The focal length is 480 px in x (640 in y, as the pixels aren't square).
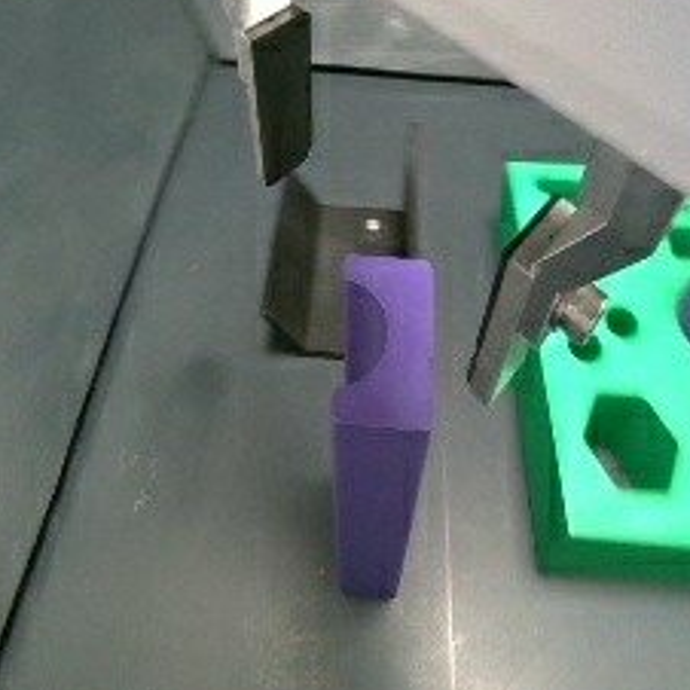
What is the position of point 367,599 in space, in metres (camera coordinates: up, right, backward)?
(-0.112, 0.013, -0.278)

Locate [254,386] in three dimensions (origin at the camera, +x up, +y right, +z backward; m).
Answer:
(-0.022, -0.065, -0.344)

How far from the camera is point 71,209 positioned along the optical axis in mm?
362

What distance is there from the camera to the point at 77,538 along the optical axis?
0.961 feet

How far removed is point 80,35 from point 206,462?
31.4cm

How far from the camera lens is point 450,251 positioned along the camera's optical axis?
404mm

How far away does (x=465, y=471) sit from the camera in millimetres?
314

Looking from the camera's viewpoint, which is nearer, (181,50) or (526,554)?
(526,554)

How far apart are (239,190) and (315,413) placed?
0.194m

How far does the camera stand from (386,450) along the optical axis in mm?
169

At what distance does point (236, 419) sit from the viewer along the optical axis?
13.04 inches

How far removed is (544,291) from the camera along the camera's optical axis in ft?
0.336

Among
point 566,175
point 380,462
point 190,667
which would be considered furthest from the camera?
point 566,175

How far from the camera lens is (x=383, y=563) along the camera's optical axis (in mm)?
241

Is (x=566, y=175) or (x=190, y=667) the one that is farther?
(x=566, y=175)

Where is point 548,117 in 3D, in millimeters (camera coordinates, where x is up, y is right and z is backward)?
(177, 210, -493)

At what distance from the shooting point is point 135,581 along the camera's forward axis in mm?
282

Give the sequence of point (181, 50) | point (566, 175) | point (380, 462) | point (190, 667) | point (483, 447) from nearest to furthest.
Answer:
1. point (380, 462)
2. point (190, 667)
3. point (483, 447)
4. point (566, 175)
5. point (181, 50)

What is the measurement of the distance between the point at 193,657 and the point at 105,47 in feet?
1.305

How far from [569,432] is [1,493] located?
1.083ft

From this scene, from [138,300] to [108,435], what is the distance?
91 mm

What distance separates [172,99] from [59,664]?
0.382 m
